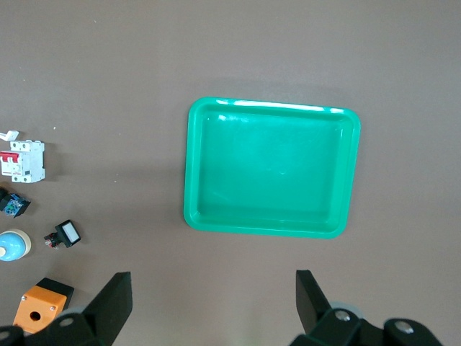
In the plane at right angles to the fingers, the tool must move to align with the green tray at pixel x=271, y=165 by 95 mm right and 30 mm up.
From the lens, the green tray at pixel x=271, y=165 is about 573 mm away.
